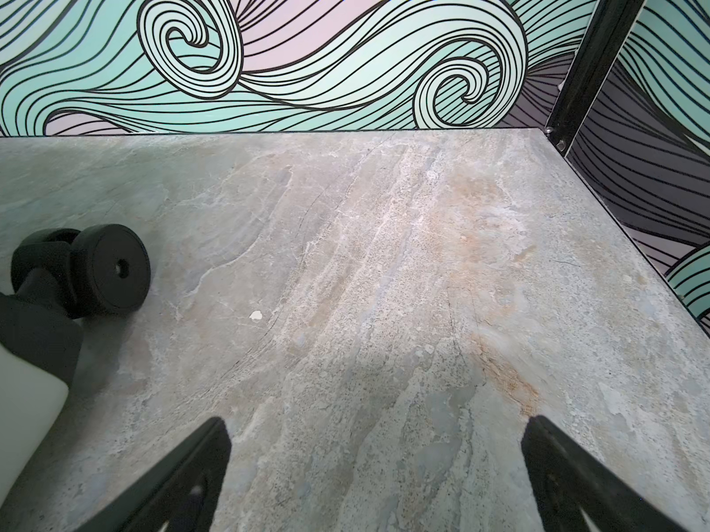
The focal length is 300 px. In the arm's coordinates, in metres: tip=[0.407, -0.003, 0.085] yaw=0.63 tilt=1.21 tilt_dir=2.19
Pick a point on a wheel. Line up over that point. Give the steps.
Wheel: pixel (110, 272)
Going straight down, the gripper lands at: (362, 482)
Offset right in the picture: about -0.163 m
Offset up in the picture: about 0.097 m
Picture right, in the arm's axes = (cos(yaw), sin(yaw)) = (cos(0.63), sin(0.63)) = (0.808, 0.589)
Picture up, in the arm's axes = (-sin(yaw), cos(yaw)) = (-0.589, 0.808)
Move = offset right * picture right + offset up * picture up = -0.163 * (0.808, 0.589) + 0.097 * (-0.589, 0.808) = (-0.189, -0.018) m
Target = tip + move = (0.407, -0.003) + (-0.189, -0.018) = (0.218, -0.021) m
Length of the move = sqrt((-0.189)^2 + (-0.018)^2) = 0.190 m
Lined up to begin with (within 0.02 m)? 0.190 >= 0.02, so no
